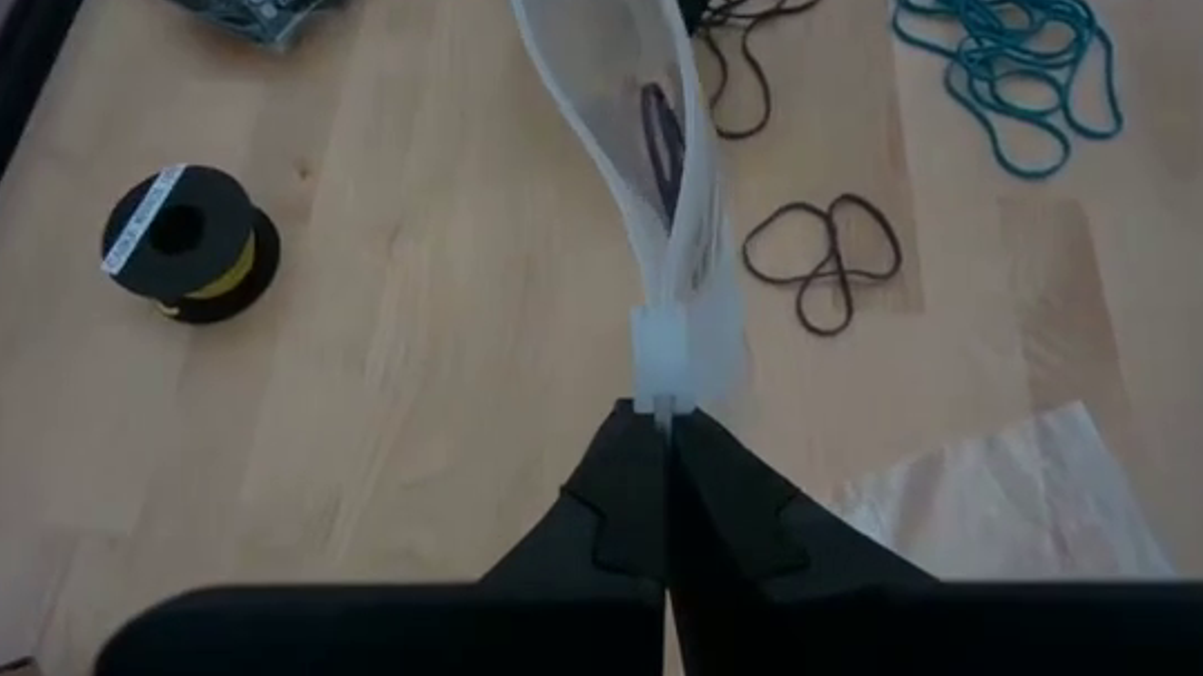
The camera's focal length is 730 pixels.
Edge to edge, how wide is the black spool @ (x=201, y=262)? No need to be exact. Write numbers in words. Seven centimetres
